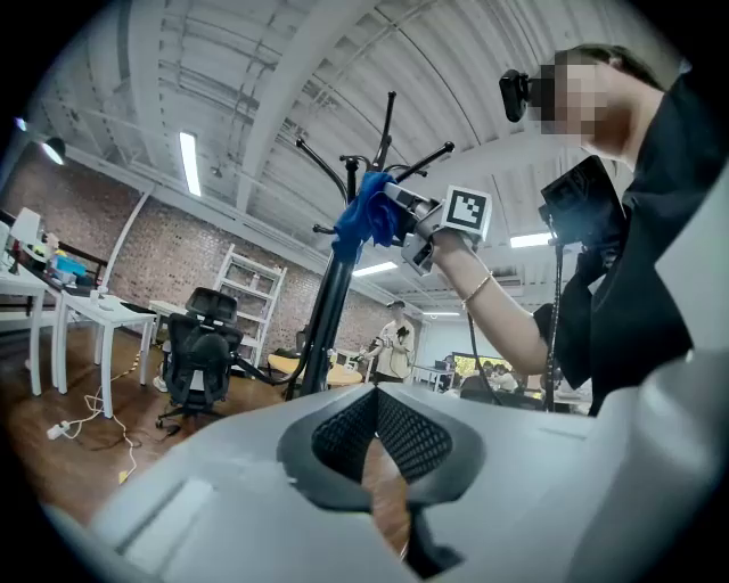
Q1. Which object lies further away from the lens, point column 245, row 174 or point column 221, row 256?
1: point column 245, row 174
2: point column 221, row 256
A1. 2: point column 221, row 256

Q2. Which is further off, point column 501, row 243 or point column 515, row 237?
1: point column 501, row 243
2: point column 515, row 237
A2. 1: point column 501, row 243

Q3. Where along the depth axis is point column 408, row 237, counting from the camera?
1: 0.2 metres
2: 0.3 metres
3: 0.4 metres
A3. 2: 0.3 metres

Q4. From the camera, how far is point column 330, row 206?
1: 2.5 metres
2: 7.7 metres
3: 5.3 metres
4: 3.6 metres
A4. 1: 2.5 metres

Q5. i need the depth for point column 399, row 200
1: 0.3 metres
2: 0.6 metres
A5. 1: 0.3 metres

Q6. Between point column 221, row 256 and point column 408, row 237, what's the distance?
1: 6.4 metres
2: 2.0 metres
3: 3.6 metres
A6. 3: 3.6 metres

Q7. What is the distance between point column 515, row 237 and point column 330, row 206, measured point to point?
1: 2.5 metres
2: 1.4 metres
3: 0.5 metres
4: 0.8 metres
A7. 1: 2.5 metres

